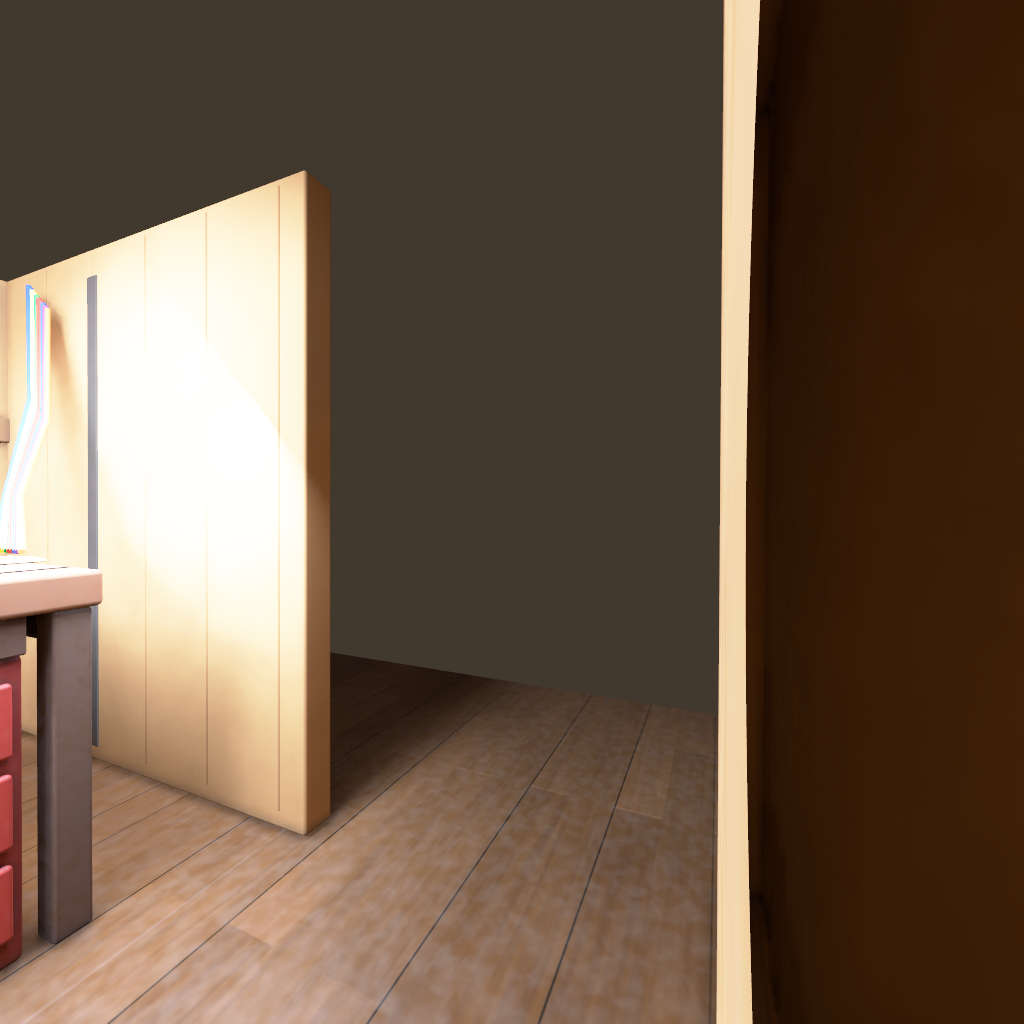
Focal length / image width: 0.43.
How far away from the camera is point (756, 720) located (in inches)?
44.31

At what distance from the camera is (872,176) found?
0.349m

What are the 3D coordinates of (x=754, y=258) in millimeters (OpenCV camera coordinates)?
(570, -596, 1121)

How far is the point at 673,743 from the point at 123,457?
7.448ft

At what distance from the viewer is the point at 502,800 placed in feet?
4.917

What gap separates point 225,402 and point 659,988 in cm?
177.4

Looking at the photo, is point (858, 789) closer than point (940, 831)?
No

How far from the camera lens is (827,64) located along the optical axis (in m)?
0.501

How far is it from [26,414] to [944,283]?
7.645 ft

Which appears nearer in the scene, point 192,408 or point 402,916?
point 402,916

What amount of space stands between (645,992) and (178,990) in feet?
2.910

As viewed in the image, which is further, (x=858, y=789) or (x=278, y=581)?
(x=278, y=581)

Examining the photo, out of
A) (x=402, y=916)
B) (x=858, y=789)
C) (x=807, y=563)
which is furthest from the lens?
(x=402, y=916)

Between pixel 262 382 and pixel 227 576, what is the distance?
59.0 centimetres

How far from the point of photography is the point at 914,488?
0.270 metres

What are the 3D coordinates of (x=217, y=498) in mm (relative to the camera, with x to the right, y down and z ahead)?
(-901, -41, 1460)

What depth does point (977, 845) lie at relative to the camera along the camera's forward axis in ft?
0.662

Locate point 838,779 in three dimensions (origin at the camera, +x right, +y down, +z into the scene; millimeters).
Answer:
(297, 244, 434)

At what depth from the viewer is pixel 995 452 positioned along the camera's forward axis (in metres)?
0.191

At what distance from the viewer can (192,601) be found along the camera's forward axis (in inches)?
59.44

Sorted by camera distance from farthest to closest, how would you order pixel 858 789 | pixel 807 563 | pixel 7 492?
pixel 7 492 > pixel 807 563 > pixel 858 789

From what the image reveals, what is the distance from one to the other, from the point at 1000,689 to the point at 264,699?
157.6 centimetres

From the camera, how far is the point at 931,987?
0.244 metres
